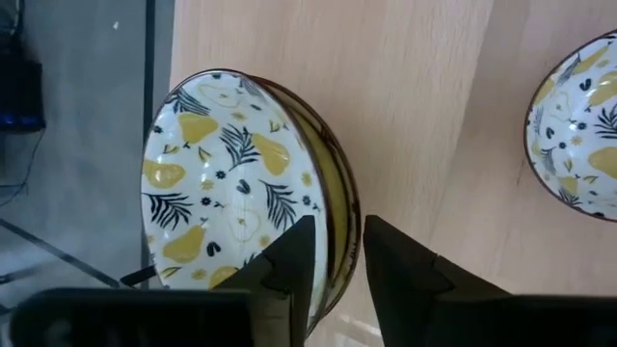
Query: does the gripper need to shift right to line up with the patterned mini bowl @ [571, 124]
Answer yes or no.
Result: yes
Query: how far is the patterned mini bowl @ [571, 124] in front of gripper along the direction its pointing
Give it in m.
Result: 0.138m or so.
